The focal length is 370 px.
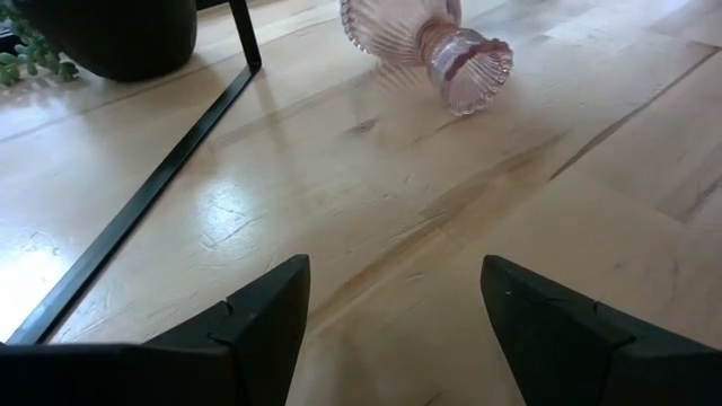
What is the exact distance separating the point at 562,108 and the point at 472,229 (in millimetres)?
96

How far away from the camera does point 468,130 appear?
6.88 inches

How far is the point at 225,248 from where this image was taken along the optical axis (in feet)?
0.446

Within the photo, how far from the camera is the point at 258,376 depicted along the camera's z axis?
0.069 meters

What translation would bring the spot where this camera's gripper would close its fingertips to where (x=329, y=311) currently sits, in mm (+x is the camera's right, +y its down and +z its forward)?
(-21, 14, 4)

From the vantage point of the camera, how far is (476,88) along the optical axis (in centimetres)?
16.8

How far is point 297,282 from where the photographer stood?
90mm

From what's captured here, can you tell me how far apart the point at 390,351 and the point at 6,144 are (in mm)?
246

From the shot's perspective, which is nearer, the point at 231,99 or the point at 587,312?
the point at 587,312

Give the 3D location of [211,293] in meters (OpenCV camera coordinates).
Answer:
(-0.051, 0.029, 0.123)

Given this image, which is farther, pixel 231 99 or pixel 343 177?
pixel 231 99

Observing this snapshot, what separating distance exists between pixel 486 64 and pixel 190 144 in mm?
150

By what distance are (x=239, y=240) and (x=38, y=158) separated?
14.3 cm

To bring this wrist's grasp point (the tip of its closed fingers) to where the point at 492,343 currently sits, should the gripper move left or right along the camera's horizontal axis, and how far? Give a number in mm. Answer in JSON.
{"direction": "right", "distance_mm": 26}

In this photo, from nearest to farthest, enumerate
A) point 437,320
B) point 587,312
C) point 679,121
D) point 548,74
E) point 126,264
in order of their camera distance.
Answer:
point 587,312 < point 437,320 < point 126,264 < point 679,121 < point 548,74

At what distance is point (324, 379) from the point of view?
3.92 inches

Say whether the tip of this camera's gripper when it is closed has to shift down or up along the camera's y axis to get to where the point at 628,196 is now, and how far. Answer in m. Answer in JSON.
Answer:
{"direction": "up", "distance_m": 0.023}

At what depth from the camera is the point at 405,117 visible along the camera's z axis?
18.7cm

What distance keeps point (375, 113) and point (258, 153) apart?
0.064m

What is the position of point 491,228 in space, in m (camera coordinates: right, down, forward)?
(0.046, 0.008, 0.131)

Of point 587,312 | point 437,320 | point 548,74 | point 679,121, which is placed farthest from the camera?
point 548,74

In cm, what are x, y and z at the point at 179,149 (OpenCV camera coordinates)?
(-9.4, -2.9, 18.6)

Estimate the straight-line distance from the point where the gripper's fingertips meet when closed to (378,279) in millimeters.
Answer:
13

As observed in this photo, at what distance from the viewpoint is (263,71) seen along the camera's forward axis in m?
0.242

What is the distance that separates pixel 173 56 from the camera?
250 mm

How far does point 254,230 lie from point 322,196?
3.0cm

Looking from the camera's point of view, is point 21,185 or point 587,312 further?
point 21,185
